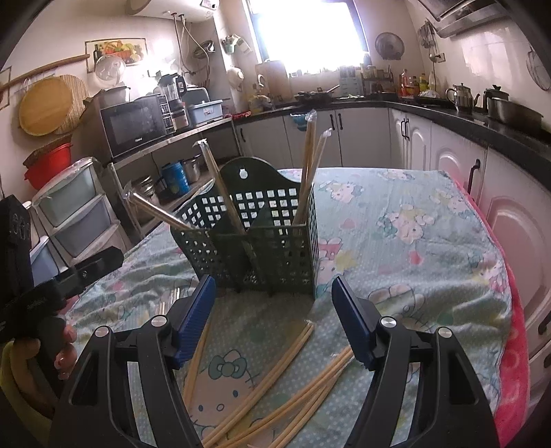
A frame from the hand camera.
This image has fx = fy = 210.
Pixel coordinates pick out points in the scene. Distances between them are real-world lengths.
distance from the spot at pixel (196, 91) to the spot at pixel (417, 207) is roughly 69.8 inches
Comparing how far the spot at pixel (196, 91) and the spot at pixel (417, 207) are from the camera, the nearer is the spot at pixel (417, 207).
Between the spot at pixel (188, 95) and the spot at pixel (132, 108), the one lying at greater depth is the spot at pixel (188, 95).
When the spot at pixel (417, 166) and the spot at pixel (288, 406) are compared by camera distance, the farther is the spot at pixel (417, 166).
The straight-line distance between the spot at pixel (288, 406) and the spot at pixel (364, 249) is 9.4 inches.
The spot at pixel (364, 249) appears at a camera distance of 11.8 inches.
